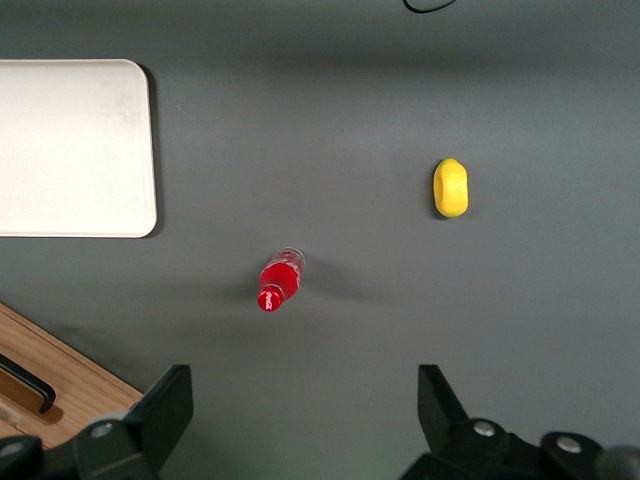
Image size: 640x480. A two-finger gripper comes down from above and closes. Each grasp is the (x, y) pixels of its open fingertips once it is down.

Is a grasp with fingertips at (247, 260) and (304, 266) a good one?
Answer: No

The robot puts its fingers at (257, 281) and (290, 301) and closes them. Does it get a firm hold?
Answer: Yes

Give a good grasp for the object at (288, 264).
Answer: [[256, 279], [293, 298]]

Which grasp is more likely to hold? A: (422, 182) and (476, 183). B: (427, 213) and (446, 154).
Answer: A

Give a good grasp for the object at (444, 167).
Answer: [[427, 189], [469, 186]]

